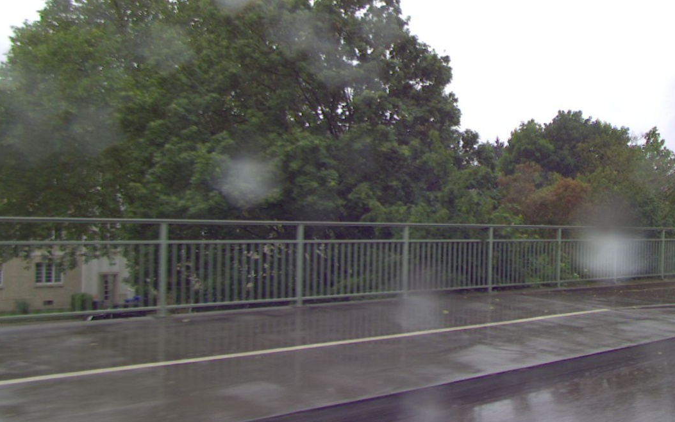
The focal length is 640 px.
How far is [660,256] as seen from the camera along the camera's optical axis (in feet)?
52.7

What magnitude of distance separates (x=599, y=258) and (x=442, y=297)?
6.57m

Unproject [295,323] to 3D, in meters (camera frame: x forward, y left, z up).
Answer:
(8.52, 0.53, -1.44)

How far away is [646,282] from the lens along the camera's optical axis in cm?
1462

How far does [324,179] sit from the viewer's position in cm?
1480

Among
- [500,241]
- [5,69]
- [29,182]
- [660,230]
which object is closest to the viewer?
[500,241]

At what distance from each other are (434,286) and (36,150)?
23874 mm

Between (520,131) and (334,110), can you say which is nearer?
(334,110)

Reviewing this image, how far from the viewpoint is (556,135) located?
52921mm

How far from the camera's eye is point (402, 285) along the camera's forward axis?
44.0 ft

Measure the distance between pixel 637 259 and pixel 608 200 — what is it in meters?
1.87

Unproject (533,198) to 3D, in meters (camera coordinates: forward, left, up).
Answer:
(14.87, -4.71, 0.28)

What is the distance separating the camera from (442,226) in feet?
41.5

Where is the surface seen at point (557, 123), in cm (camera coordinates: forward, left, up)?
(5256, -1876, 720)

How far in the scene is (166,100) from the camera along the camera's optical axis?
18715mm

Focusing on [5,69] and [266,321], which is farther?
[5,69]

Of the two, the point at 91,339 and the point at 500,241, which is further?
the point at 500,241

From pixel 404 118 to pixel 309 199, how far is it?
4859 mm

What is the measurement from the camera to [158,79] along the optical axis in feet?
61.3

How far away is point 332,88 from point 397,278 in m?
7.06

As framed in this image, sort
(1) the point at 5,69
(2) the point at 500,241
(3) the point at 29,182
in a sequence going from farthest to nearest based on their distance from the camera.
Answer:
(1) the point at 5,69 → (3) the point at 29,182 → (2) the point at 500,241

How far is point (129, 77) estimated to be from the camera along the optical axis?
91.4 ft

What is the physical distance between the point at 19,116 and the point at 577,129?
1555 inches
